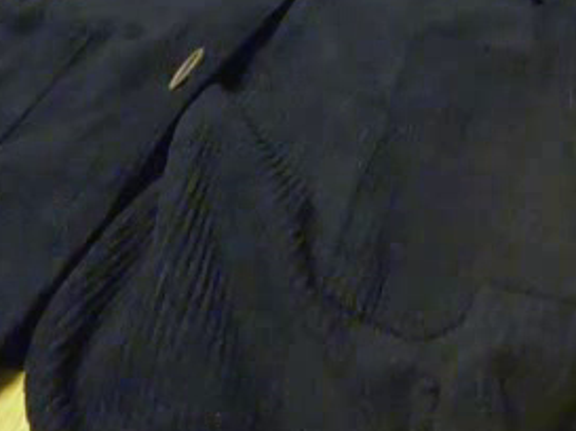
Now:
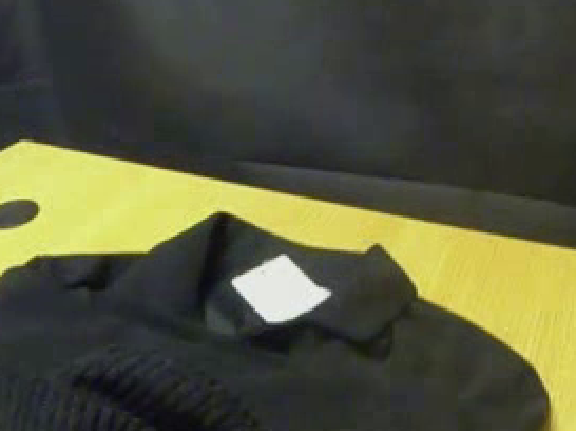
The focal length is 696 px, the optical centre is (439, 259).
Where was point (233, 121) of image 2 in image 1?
out of view
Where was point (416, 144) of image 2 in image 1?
out of view
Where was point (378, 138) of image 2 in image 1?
out of view
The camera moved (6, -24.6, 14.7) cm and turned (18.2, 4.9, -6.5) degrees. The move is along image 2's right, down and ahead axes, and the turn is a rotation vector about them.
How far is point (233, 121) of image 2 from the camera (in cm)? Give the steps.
In image 1: out of view, so can't triangulate
Depth by eye ≈ 71.5 cm
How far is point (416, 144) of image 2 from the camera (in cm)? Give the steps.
In image 1: out of view, so can't triangulate
Depth by eye ≈ 68.7 cm
